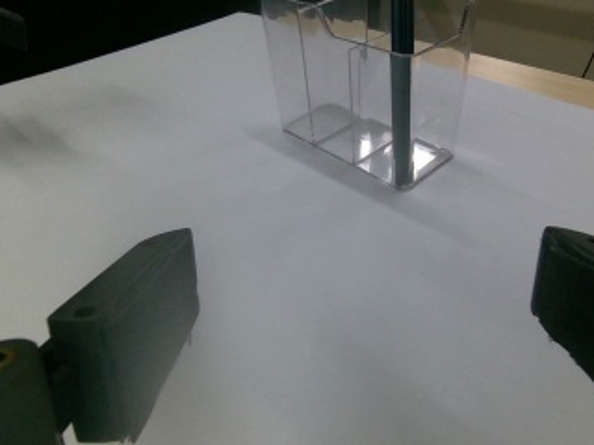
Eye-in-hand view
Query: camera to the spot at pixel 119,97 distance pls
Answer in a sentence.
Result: The camera is separated from the spot at pixel 119,97 by 41.5 centimeters.
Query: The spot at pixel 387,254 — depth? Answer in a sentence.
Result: The distance between the lens and the spot at pixel 387,254 is 21.3 centimeters.
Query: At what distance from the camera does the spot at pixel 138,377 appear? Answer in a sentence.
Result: Relative to the camera, the spot at pixel 138,377 sits at a depth of 6.9 centimeters.
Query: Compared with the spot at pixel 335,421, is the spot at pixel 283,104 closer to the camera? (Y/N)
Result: N
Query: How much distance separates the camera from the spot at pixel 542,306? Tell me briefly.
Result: The depth of the spot at pixel 542,306 is 8.7 centimeters.
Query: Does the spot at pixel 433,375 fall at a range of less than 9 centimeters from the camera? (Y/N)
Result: N
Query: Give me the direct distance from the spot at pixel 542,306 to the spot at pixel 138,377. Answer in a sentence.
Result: The straight-line distance between the spot at pixel 542,306 and the spot at pixel 138,377 is 8.4 centimeters.
